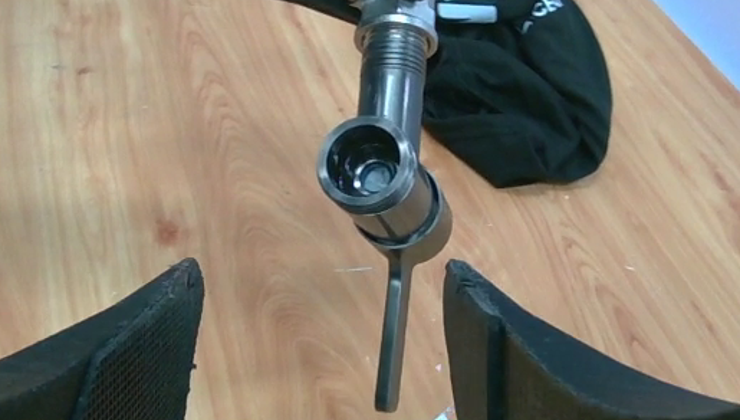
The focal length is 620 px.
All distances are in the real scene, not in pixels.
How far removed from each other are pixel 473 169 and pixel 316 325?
17.4 cm

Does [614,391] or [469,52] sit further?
[469,52]

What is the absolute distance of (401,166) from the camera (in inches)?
6.46

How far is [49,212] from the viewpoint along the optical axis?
31.3 cm

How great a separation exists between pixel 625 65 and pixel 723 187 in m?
0.150

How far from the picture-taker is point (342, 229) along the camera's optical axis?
369mm

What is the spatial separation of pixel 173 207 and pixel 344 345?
12.0 cm

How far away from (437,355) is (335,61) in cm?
23.6

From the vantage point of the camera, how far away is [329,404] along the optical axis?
300 mm

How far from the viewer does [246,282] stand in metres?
0.326

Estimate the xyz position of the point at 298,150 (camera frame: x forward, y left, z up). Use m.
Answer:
(0.395, 0.046, 0.038)

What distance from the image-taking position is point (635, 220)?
458mm

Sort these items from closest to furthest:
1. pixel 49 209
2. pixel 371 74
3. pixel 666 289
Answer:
1. pixel 371 74
2. pixel 49 209
3. pixel 666 289

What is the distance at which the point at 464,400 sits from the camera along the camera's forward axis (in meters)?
0.123

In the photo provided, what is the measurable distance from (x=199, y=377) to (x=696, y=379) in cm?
29.7

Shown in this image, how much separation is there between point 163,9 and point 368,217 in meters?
0.340

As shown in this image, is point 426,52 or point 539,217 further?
point 539,217

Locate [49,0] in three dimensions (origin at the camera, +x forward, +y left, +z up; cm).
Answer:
(40.5, 21.7, 14.1)

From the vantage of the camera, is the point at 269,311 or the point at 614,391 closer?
the point at 614,391

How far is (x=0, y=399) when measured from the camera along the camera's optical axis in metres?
0.067

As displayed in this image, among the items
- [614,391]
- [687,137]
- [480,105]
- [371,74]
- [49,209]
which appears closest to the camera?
[614,391]

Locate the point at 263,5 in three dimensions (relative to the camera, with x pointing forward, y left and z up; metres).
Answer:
(0.477, 0.083, 0.160)

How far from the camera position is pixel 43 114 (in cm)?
34.9
